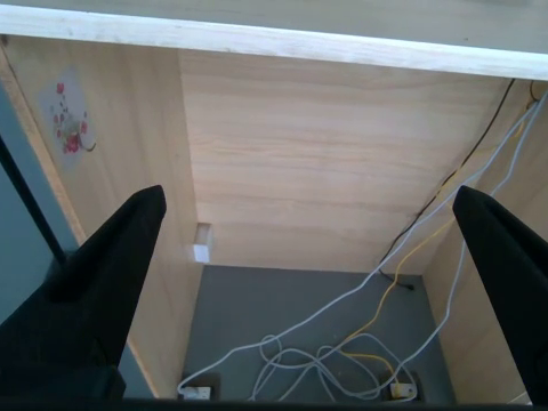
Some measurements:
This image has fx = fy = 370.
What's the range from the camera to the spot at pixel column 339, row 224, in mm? 1108 mm
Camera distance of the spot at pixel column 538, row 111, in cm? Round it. 79 cm
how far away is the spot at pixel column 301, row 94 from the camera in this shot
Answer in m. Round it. 0.82 m
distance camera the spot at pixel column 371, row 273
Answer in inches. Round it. 49 in
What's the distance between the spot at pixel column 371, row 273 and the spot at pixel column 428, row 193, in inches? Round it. 14 in
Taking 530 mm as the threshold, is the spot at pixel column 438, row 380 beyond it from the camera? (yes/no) yes
